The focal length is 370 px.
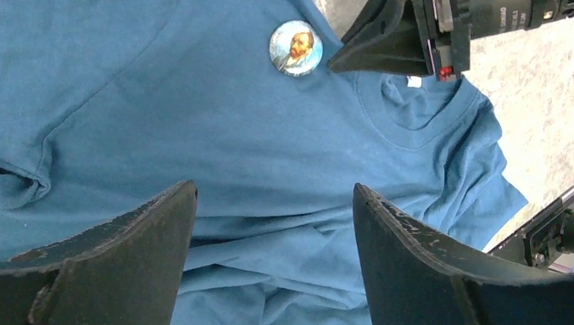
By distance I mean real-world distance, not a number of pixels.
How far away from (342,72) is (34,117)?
217 millimetres

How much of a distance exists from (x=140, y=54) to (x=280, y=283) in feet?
0.653

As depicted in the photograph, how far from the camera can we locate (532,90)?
0.502 m

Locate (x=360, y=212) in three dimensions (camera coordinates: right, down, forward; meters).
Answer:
(0.026, 0.018, 0.131)

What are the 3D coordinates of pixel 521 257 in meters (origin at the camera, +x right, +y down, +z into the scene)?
(0.334, 0.135, 0.522)

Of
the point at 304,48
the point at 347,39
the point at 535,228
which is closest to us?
the point at 347,39

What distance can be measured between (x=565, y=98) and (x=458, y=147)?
11.70 inches

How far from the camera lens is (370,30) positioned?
0.804 ft

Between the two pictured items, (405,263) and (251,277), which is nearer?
(405,263)

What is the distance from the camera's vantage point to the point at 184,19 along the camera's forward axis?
0.254m

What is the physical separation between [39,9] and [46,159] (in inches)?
3.48

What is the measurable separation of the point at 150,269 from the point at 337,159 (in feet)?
0.820

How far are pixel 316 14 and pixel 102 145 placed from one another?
0.193 metres

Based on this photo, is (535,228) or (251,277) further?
(535,228)

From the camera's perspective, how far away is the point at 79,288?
0.219 ft

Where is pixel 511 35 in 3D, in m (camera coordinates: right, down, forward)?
(0.292, -0.165, 0.464)

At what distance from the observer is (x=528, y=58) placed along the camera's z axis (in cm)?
48.9

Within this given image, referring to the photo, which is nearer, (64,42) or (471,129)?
(64,42)

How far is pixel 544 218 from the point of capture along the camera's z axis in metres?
0.545

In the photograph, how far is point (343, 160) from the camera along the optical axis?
33.7 cm

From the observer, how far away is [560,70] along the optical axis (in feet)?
1.767

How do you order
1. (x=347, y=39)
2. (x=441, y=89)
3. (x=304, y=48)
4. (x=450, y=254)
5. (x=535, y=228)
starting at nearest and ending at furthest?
(x=450, y=254) → (x=347, y=39) → (x=304, y=48) → (x=441, y=89) → (x=535, y=228)

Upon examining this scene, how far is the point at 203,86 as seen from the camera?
265 mm
